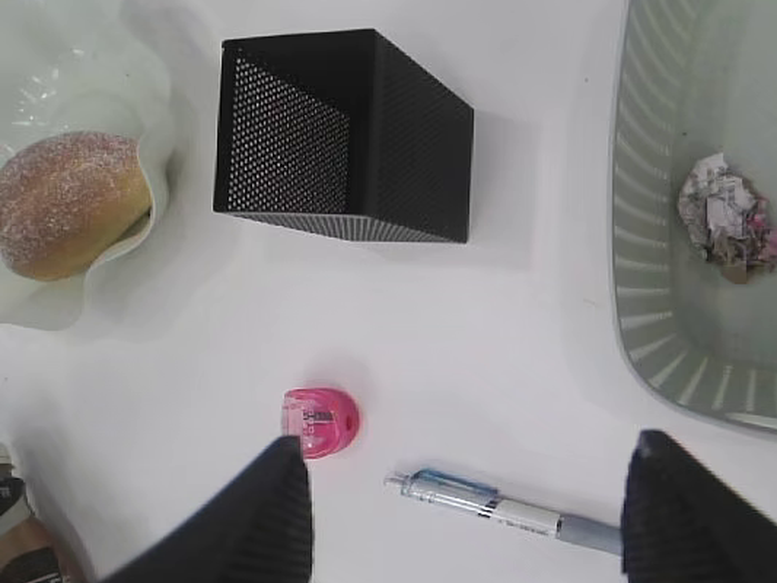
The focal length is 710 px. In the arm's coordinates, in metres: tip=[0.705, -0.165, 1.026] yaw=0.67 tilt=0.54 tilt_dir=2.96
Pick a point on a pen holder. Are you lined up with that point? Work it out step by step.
Pen holder: pixel (344, 142)
Spot straight below the gripper: (638, 343)
Error right in the image ≈ -0.155 m
Error up in the image ≈ 0.105 m
Image right, in the arm's axes = (cos(yaw), sin(yaw)) = (cos(0.67), sin(0.67)) = (0.784, 0.621)
Image up, in the arm's axes = (-sin(yaw), cos(yaw)) = (-0.621, 0.784)
Move = error right × image right + error up × image up = -0.155 × (0.784, 0.621) + 0.105 × (-0.621, 0.784) = (-0.187, -0.014) m
Target = tip + move = (0.705, -0.165) + (-0.187, -0.014) = (0.518, -0.179) m
Length of the move = √((-0.187)² + (-0.014)²) = 0.188 m
Lined up (within 0.02 m)? 0.188 ≥ 0.02, so no
